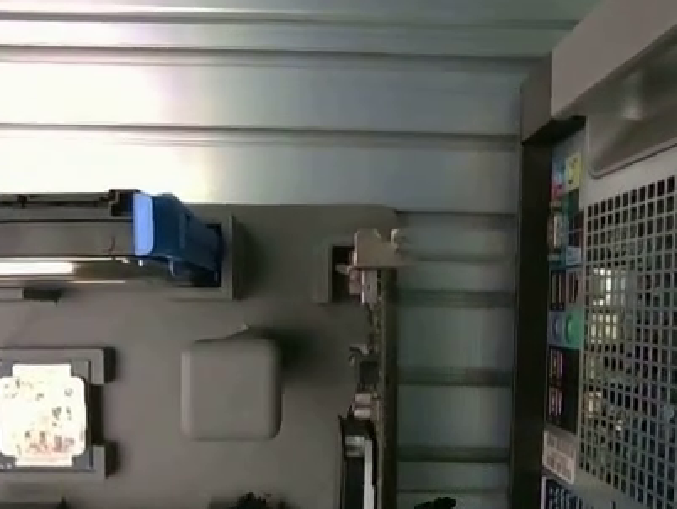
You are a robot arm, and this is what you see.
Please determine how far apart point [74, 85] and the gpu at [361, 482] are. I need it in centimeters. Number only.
24.4
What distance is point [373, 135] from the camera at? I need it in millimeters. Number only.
344
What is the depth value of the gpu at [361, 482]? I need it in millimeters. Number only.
253
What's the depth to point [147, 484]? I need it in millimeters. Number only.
320
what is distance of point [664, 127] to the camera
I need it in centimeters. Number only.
23.7
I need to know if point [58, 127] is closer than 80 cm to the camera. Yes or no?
yes
